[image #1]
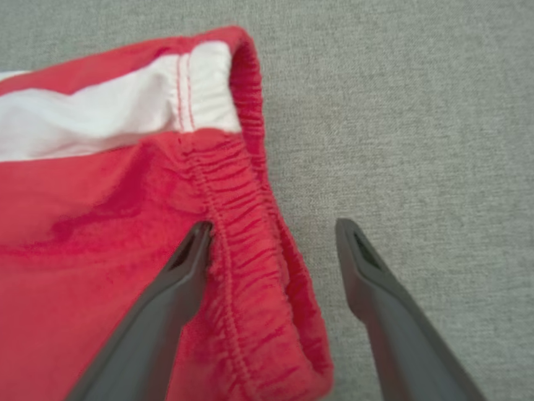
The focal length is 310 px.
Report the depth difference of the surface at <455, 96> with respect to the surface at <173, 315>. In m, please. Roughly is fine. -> About 0.06 meters.
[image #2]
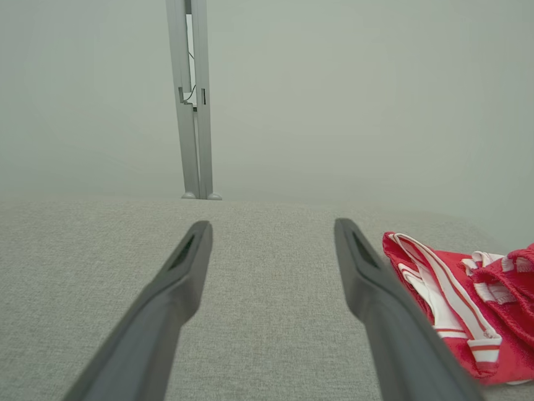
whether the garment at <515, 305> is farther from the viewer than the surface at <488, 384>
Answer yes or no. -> Yes.
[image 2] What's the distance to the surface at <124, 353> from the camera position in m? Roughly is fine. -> About 0.06 meters.
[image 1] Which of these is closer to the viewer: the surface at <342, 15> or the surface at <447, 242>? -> The surface at <447, 242>.
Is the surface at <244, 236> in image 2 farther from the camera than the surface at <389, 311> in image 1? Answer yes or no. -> Yes.
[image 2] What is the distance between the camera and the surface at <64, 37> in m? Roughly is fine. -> About 0.65 meters.
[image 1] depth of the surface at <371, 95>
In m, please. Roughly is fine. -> About 0.14 meters.
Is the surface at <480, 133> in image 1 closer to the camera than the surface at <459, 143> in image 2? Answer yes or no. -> Yes.
